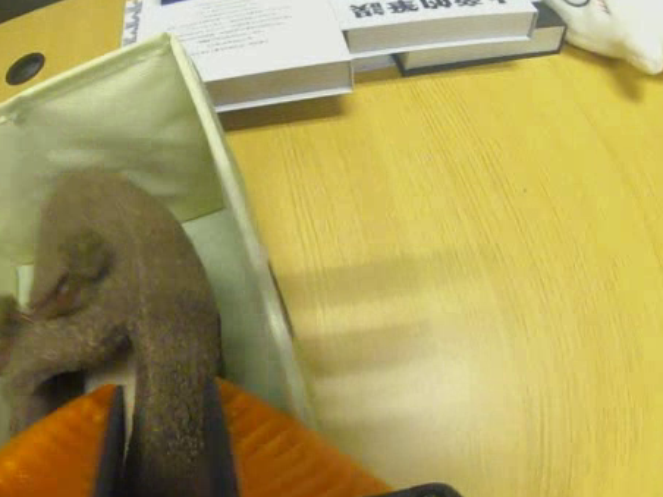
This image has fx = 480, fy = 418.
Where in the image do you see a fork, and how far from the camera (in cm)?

I can't answer that: there isn't a fork in the photo.

i need the depth for the spot at pixel 313,74
Tell me briefly.

About 32.0 cm.

depth from camera for the spot at pixel 351,75
Tell me briefly.

32.6 cm.

Point to the wooden table.

533,242

